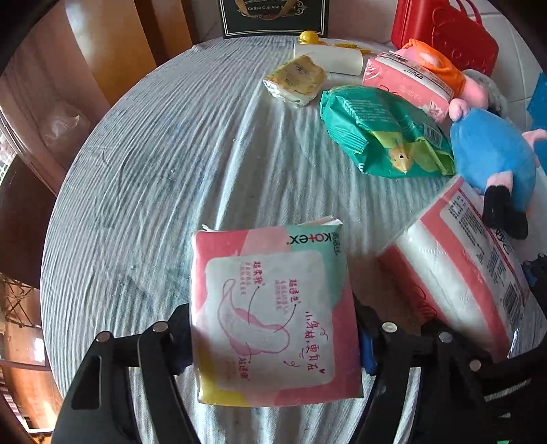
depth to the spot at pixel (316, 203) - 14.4 cm.
the spot at pixel (371, 210) ↔ the spot at pixel (260, 52) distance - 38.3 cm.
shallower of the spot at pixel (155, 199) and the spot at pixel (260, 52) - The spot at pixel (155, 199).
depth of the spot at pixel (371, 210) - 14.3 cm.
